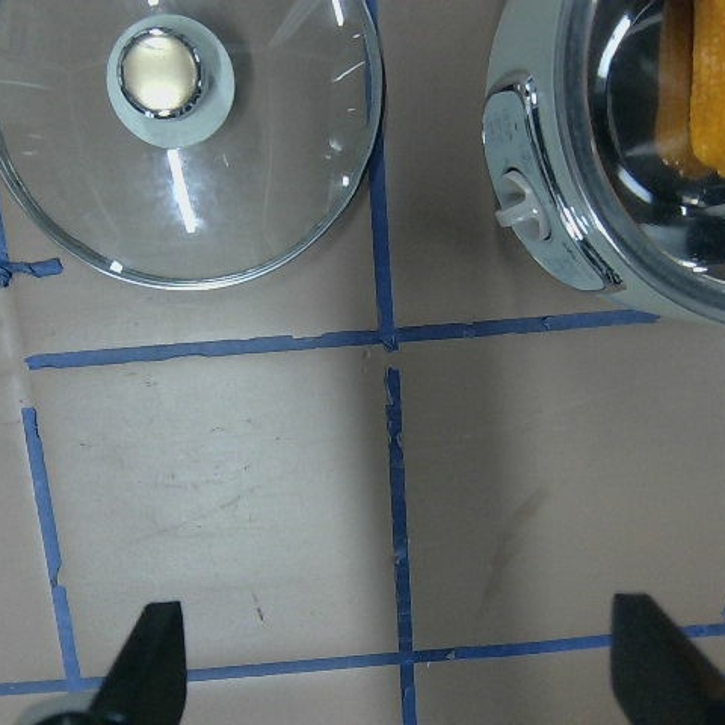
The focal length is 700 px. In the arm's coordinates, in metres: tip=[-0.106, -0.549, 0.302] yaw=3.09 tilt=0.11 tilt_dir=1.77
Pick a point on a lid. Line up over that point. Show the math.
Lid: at (257, 197)
Going straight down, the gripper lands at: (344, 355)
Gap right in the image ≈ -0.053 m
Gap up in the image ≈ 0.102 m
Image right, in the arm's axes = (cos(yaw), sin(yaw)) = (cos(3.09), sin(3.09)) = (-0.999, 0.052)
Image up, in the arm's axes = (-sin(yaw), cos(yaw)) = (-0.052, -0.999)
Move = gap right × image right + gap up × image up = -0.053 × (-0.999, 0.052) + 0.102 × (-0.052, -0.999) = (0.048, -0.105) m
Target = tip + move = (-0.106, -0.549) + (0.048, -0.105) = (-0.058, -0.654) m
Distance to move = √(0.048² + (-0.105)²) = 0.115 m
Lined up to begin with (within 0.02 m)? 0.115 ≥ 0.02, so no
